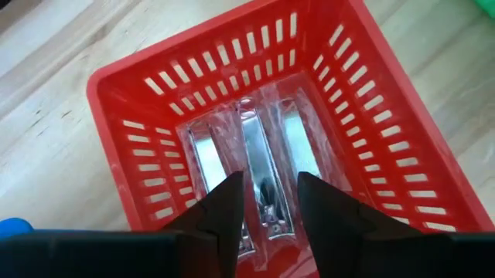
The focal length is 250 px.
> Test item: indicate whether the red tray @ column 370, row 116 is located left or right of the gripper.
Right, no doubt.
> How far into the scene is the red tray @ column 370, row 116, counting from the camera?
Approximately 112 mm.
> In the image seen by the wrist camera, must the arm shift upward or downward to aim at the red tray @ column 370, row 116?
Needs to go up.
